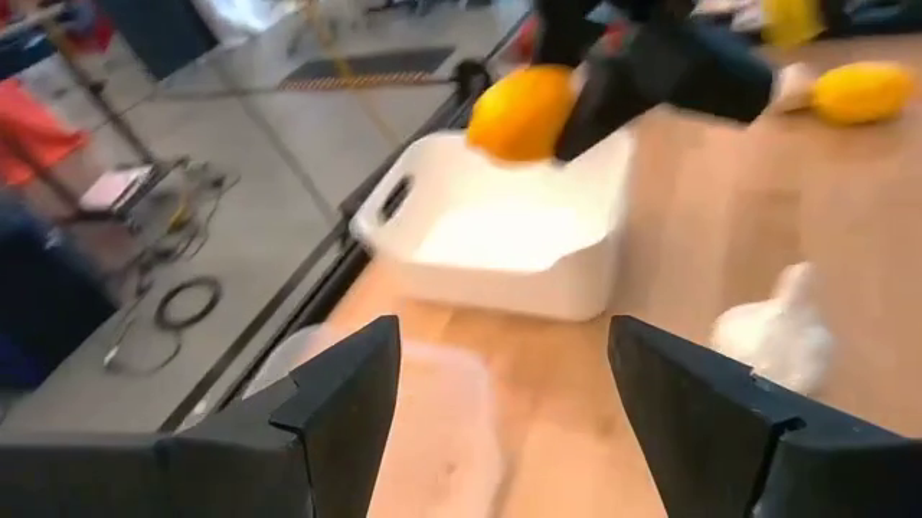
Is the white tray at 496,246 too far for the gripper's fingertips, given they can travel 20 centimeters at most? Write 1 for yes and 0 for no.
Answer: 1
Determine whether the held lemon is down or up from the white tray at 496,246 in the image.
Answer: Up.
Seen in this image, does the gripper lie left or right of the held lemon?
Answer: Left.
Is the held lemon at a larger or smaller distance from the camera than the white tray at 496,246? Say farther or closer.
Answer: Closer.
